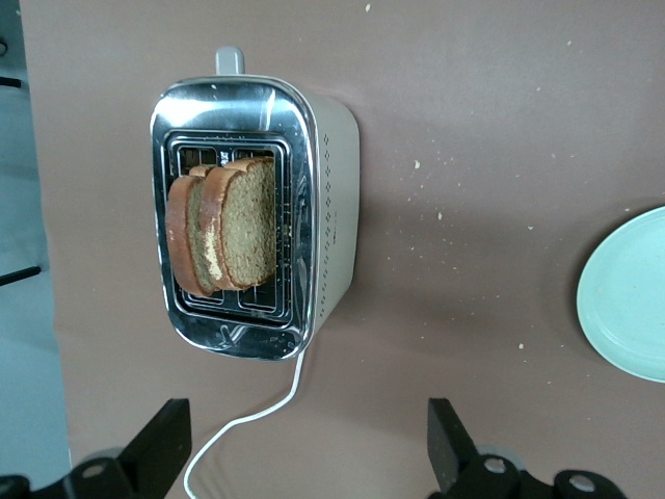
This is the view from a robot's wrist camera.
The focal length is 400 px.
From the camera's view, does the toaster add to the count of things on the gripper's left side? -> Yes.
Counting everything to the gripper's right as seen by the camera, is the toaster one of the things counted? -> No.
